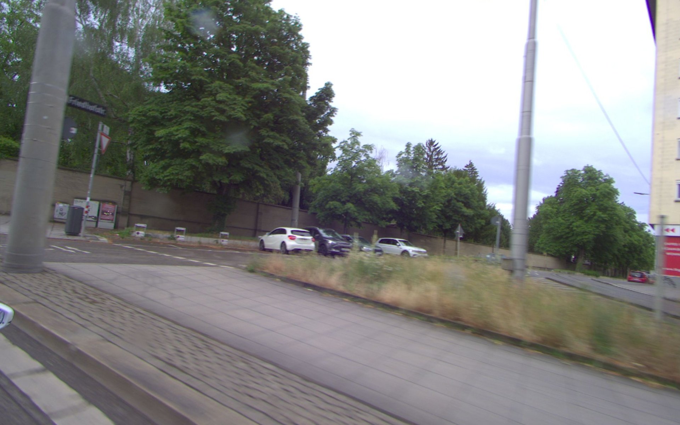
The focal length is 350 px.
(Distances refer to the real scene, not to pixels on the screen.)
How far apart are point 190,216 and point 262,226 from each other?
5348 mm

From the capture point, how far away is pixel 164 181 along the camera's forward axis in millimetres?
18630

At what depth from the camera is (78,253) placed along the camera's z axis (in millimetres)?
9256

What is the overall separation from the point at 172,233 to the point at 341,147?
43.4 feet

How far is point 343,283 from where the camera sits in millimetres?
8195

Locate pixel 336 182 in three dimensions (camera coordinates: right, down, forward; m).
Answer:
(-0.36, -2.99, 27.55)

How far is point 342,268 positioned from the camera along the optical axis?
920 centimetres

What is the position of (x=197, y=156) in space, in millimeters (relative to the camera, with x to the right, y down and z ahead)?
(-7574, -3338, 18348)

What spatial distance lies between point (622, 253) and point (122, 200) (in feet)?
273

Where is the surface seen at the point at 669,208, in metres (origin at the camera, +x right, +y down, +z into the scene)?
(21.96, -0.90, 23.43)

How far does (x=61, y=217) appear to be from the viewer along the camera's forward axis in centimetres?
1888

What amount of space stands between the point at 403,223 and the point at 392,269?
870 inches

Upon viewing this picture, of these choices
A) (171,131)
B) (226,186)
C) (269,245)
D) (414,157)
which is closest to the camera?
(171,131)

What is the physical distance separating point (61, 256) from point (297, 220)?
17.3 meters

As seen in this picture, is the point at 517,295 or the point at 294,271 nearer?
the point at 517,295

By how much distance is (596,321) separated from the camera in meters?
5.77

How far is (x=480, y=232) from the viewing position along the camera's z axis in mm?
43412

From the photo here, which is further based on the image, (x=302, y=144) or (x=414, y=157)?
(x=414, y=157)

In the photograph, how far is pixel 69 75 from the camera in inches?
230

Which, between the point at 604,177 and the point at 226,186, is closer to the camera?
the point at 226,186

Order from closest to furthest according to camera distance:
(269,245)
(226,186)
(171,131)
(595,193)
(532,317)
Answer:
1. (532,317)
2. (171,131)
3. (269,245)
4. (226,186)
5. (595,193)

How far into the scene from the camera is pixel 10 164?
1787 centimetres

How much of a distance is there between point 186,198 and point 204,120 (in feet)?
22.1
